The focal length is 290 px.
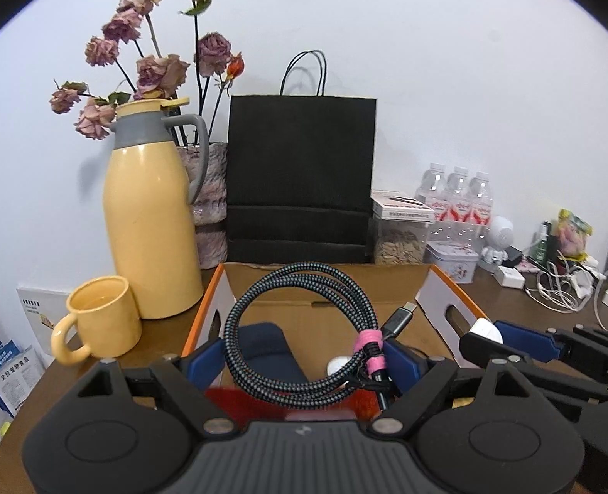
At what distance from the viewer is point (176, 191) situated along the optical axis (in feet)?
1.167

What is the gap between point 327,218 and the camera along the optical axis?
0.502m

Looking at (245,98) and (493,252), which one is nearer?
(245,98)

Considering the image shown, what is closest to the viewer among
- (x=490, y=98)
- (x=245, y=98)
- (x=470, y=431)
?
(x=470, y=431)

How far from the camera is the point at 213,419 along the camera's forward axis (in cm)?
5.8

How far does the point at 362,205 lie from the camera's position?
1.599ft

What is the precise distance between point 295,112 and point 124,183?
292mm

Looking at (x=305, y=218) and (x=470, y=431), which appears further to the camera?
(x=305, y=218)

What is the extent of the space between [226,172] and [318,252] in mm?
220

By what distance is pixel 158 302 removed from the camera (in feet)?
1.207

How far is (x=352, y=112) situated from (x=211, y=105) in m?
0.291

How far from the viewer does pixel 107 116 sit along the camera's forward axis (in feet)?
1.097

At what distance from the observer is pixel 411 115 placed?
21.07 inches

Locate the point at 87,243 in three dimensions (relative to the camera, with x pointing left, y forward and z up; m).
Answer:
(0.599, 0.628, 0.026)

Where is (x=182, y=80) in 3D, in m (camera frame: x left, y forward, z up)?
(0.188, 0.364, 0.266)

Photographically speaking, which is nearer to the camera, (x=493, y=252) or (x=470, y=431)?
(x=470, y=431)

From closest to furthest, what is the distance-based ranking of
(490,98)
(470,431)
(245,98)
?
(470,431) < (245,98) < (490,98)

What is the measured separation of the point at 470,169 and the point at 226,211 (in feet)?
1.785

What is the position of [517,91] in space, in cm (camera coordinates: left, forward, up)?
(-52.9, 49.0, 41.1)

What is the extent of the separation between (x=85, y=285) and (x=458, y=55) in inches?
32.94

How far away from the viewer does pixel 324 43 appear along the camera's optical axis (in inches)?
19.02

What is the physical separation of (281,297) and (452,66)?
24.16 inches

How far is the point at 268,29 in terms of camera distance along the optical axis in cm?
46.8
